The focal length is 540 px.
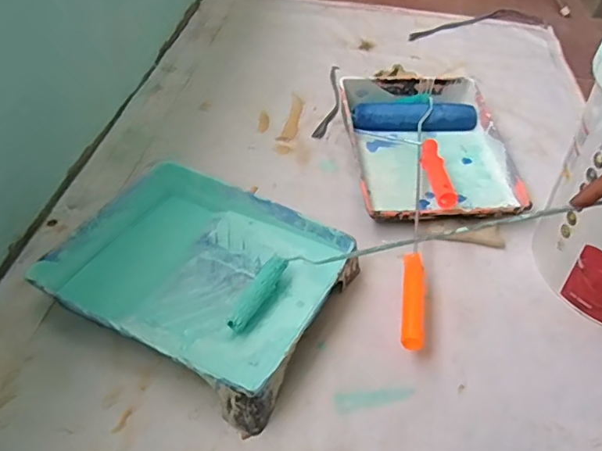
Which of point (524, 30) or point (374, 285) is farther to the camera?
point (524, 30)

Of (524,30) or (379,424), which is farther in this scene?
(524,30)

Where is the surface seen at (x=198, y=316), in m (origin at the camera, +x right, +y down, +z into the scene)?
(-0.128, 0.114, 0.691)

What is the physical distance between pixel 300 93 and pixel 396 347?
0.59 m

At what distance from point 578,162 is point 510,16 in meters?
0.84

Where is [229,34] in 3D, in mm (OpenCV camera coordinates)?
(-166, -447, 1238)

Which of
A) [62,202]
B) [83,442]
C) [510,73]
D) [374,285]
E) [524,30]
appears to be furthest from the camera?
[524,30]

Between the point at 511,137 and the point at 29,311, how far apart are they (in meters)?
0.85

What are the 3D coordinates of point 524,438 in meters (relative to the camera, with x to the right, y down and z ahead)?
(0.257, 0.244, 0.618)

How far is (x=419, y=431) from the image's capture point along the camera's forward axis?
2.029ft

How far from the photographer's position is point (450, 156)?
3.066ft

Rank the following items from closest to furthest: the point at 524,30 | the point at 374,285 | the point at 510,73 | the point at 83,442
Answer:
the point at 83,442, the point at 374,285, the point at 510,73, the point at 524,30

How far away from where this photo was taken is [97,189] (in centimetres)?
87.0

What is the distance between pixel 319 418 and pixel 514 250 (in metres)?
0.40

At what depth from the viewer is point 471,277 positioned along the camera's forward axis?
2.529 feet

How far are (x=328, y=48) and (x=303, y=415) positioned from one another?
845 mm

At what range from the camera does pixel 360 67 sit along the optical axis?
1.15 m

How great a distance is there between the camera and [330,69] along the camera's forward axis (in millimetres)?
1136

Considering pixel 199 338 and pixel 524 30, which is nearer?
pixel 199 338

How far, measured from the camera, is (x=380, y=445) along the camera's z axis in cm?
60.7

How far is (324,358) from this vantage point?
2.250 ft

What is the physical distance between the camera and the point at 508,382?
2.181 ft

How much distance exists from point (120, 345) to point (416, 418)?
365mm
